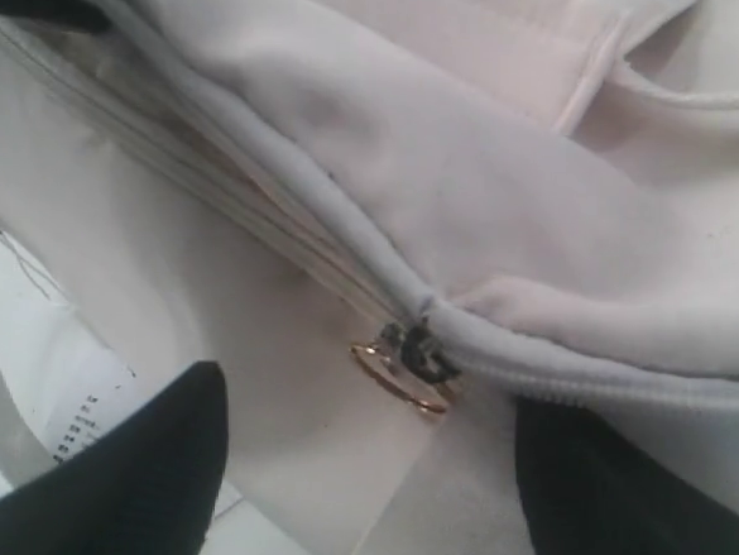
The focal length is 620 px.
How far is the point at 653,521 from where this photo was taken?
73 mm

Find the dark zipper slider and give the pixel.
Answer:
[421, 347]

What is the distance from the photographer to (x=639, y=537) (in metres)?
0.073

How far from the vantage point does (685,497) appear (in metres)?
0.079

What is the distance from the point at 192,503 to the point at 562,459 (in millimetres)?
59

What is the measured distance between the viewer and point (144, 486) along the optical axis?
0.082 m

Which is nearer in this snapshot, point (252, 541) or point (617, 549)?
point (617, 549)

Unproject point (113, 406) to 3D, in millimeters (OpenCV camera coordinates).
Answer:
(-108, 54, 269)

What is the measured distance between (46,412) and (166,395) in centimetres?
19.9

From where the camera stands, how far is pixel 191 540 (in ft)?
0.341

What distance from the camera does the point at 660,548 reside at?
69 mm

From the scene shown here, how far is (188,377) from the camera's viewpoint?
0.109 meters

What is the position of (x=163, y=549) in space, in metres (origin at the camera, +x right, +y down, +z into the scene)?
(-0.029, 0.038, 0.091)

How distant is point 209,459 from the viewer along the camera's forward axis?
109 millimetres

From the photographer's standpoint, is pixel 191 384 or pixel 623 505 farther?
pixel 191 384

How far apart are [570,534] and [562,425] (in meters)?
0.015

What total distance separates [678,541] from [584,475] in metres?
0.021
